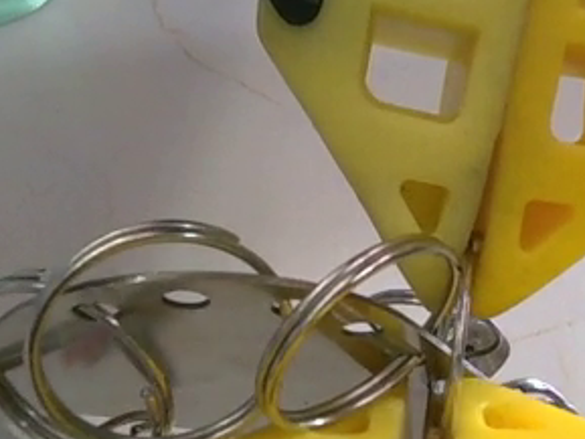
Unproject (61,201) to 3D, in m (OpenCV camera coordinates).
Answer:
(-0.089, -0.008, 0.331)

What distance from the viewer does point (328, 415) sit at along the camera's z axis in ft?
0.278

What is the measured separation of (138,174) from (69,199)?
0.028 m

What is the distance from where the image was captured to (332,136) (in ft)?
0.264

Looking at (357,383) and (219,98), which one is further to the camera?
(219,98)

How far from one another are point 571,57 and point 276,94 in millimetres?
294

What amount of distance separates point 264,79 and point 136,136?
63 millimetres

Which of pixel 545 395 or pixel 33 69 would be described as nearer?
pixel 545 395

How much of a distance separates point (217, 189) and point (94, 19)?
0.465ft

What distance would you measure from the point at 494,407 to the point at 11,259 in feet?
0.858

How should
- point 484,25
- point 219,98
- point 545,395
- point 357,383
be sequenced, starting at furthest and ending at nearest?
point 219,98 → point 545,395 → point 357,383 → point 484,25

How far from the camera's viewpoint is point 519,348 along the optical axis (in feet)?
0.879

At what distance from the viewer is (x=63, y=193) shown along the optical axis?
33.4cm

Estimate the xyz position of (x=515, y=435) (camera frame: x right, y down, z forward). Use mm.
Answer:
(21, 21, 76)

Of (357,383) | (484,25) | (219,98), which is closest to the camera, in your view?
(484,25)

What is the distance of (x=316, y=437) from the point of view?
0.263 feet

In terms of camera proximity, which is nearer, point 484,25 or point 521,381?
point 484,25

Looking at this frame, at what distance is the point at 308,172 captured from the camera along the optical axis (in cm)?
33.1

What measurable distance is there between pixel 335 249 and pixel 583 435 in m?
0.228

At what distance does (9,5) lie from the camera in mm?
408

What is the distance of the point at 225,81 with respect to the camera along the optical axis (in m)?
0.373

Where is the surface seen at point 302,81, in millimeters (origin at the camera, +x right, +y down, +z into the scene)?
(1, -14, 78)

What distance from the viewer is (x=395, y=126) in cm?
7.9
